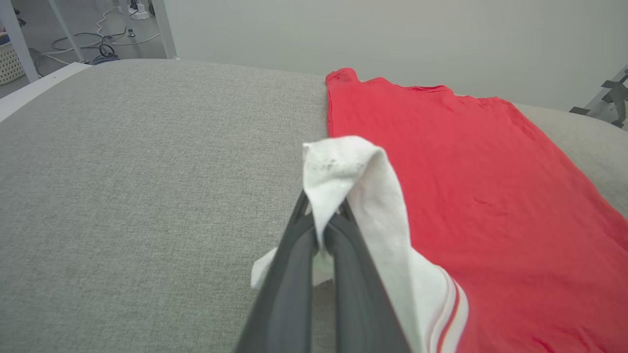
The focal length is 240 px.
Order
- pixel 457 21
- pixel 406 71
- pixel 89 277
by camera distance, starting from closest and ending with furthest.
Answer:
pixel 89 277, pixel 457 21, pixel 406 71

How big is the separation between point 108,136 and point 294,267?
10.67 inches

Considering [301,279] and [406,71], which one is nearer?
[301,279]

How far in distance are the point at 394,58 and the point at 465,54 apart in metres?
0.172

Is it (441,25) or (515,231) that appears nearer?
(515,231)

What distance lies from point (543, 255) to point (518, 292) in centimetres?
5.4

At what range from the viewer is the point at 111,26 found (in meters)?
1.322

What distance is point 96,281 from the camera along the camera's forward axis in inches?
5.86

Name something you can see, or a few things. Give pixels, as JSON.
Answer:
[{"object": "floor", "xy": [141, 52]}]

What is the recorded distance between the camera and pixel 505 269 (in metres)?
0.184

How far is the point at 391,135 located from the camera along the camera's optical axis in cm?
28.5

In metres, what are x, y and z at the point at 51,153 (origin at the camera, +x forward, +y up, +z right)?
(0.214, 0.014, -0.247)

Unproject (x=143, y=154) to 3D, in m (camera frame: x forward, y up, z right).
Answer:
(0.222, 0.013, -0.160)

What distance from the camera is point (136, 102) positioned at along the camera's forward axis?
27.8 cm

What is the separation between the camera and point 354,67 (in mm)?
616

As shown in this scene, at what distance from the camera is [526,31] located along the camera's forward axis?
53.2cm

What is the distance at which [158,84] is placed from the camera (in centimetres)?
31.1
